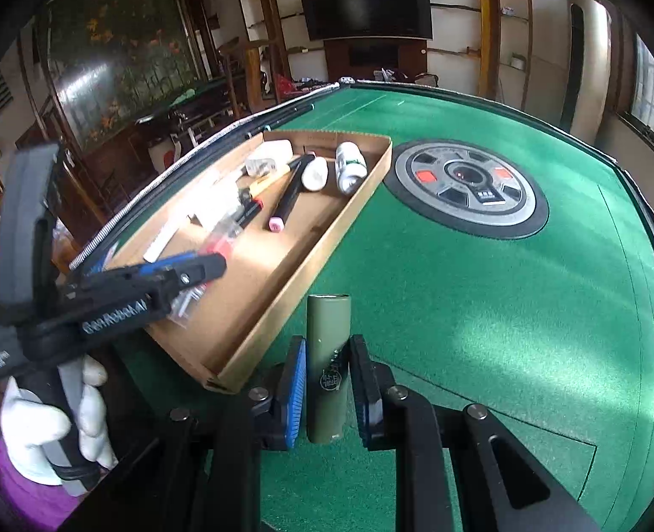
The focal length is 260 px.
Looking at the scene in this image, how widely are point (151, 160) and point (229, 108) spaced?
4.067ft

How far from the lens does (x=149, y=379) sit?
0.161 meters

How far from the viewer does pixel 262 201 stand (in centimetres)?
26.1

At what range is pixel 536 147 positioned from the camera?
343 mm

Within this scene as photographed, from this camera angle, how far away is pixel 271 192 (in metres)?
0.290

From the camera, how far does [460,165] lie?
29.9cm

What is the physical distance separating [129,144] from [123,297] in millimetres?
2993

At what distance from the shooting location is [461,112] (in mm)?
456

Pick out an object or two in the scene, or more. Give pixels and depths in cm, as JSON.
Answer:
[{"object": "olive-green cylinder", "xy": [328, 366], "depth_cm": 11.2}, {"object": "green felt table", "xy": [520, 328], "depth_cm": 15.3}]

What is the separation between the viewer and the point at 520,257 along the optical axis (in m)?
0.193

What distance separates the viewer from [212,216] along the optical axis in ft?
0.854

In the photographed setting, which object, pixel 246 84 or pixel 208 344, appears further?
pixel 246 84

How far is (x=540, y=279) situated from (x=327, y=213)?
21.5cm

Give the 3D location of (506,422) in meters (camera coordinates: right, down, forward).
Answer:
(0.115, 0.098, 0.114)

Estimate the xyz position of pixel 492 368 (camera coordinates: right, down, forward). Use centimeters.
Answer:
(11.2, 6.8, 14.0)

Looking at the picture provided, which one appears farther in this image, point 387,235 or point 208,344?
point 387,235

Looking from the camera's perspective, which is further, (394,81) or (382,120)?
(394,81)

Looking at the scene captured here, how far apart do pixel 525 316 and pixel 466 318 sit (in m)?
0.055
